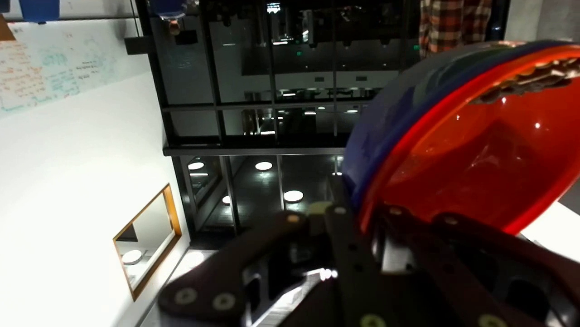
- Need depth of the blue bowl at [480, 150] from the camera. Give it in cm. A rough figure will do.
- Depth: 21 cm.
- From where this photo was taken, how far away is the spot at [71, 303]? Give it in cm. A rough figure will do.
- The camera is 390 cm from the spot at [71, 303].
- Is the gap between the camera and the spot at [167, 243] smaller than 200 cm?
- No
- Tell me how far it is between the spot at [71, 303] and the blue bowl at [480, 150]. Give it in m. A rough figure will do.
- About 4.85 m apart.
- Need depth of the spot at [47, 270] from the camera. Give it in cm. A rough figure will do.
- It's 365 cm away.
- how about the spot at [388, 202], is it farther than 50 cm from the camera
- No
